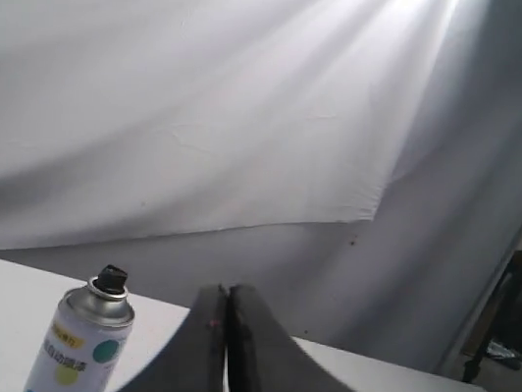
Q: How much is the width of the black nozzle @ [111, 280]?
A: approx. 2.1 centimeters
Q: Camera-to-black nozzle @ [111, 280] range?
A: approx. 36.7 centimeters
